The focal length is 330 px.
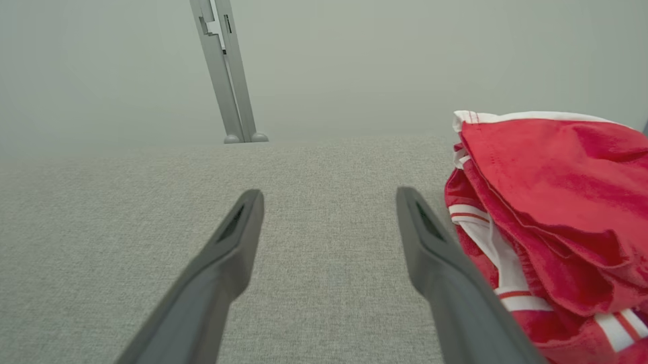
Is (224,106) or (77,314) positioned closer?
(77,314)

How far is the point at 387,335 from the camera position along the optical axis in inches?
8.00

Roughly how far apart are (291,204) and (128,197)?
0.590 ft

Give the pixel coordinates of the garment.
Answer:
[587,226]

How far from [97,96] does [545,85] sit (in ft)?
3.314

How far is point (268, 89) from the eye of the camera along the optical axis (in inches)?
28.80

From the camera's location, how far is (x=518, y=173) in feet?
0.705

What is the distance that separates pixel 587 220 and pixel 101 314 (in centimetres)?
31.4

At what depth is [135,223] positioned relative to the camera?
0.306 metres

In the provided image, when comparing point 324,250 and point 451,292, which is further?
point 324,250

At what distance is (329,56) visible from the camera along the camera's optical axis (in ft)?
2.264

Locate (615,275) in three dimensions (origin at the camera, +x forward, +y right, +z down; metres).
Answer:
(0.146, 0.129, 0.041)

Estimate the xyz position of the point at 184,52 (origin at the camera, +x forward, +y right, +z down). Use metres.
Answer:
(0.690, -0.299, -0.277)

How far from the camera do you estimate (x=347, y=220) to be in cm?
29.0

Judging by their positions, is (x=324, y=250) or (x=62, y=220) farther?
(x=62, y=220)

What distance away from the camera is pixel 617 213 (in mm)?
202

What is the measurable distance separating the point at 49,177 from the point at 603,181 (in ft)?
1.857

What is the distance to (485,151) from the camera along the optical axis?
0.742ft
